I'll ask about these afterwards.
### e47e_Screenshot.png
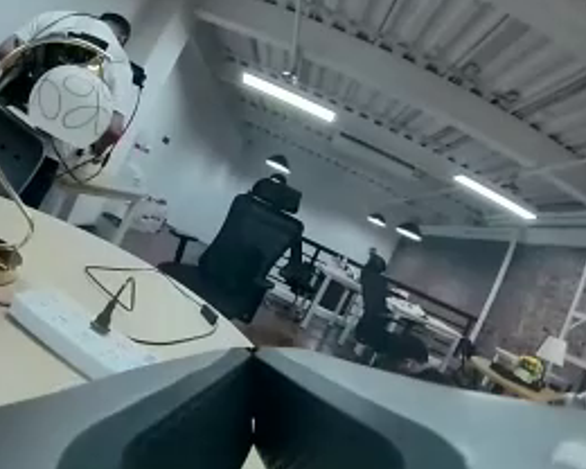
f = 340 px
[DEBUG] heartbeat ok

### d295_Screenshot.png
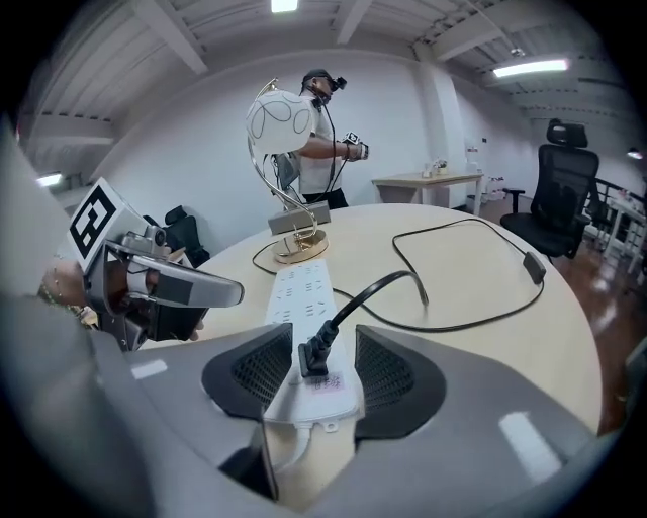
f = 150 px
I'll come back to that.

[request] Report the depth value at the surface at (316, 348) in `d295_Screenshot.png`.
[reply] Close to 0.1 metres.
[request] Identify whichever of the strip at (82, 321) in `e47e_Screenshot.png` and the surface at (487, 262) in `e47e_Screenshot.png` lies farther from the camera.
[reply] The surface at (487, 262) in `e47e_Screenshot.png` is further.
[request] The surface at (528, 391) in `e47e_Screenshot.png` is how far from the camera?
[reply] It's 1.8 metres away.
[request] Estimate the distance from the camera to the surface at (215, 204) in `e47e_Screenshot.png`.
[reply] Maybe 4.5 metres.
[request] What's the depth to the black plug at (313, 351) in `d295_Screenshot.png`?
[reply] Roughly 0.1 metres from the viewpoint.
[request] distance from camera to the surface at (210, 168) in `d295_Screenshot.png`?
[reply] I'd say 1.4 metres.
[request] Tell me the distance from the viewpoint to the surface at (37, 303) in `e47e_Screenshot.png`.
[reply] Approximately 0.4 metres.
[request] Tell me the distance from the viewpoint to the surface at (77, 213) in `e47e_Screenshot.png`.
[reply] 2.6 metres or so.
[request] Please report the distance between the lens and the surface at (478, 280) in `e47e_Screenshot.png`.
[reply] Roughly 4.8 metres from the viewpoint.
